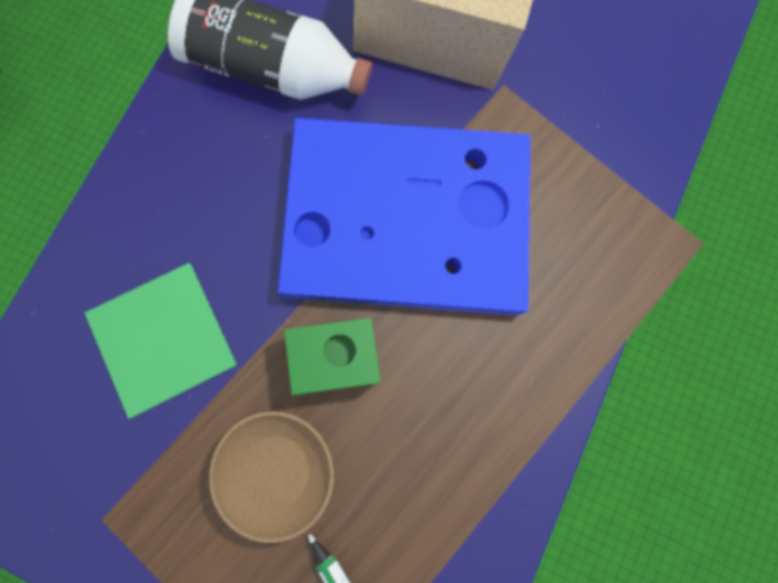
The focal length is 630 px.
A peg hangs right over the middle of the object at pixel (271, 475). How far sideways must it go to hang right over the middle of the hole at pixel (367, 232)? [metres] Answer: 0.213
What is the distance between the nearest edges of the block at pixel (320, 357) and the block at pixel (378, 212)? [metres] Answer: 0.018
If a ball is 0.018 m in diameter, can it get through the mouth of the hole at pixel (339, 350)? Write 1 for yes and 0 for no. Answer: 1
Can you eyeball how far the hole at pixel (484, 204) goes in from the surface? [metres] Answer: 0.011
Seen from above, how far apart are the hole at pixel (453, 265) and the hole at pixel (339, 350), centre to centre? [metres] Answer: 0.121
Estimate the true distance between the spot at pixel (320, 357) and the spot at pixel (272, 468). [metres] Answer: 0.110
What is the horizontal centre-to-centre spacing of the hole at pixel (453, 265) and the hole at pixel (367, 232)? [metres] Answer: 0.078
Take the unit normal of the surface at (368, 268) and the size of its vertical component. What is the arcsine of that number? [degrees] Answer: 90
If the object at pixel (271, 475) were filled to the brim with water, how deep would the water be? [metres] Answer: 0.027
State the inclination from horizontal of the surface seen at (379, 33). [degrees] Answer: 90
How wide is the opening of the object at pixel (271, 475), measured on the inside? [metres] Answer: 0.093
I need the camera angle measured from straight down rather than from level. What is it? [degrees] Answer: 10
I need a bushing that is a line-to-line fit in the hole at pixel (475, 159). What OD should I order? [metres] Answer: 0.020
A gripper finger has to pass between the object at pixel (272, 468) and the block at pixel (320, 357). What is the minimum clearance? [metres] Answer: 0.016
